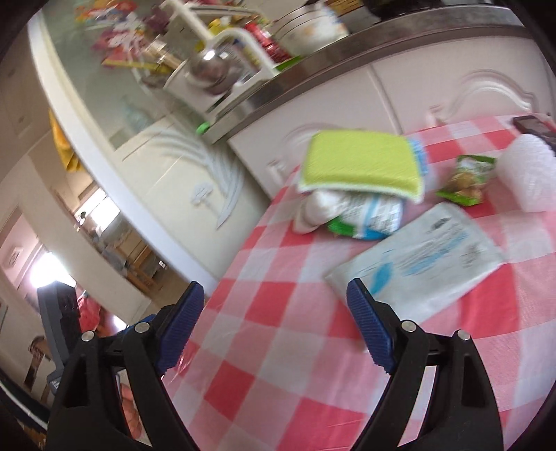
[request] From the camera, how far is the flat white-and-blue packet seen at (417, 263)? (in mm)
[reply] 142
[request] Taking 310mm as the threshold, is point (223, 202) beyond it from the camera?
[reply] yes
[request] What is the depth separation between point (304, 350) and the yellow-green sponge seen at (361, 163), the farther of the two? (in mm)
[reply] 28
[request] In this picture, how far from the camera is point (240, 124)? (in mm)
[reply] 465
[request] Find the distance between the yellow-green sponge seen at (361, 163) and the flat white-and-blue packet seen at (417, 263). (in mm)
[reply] 109
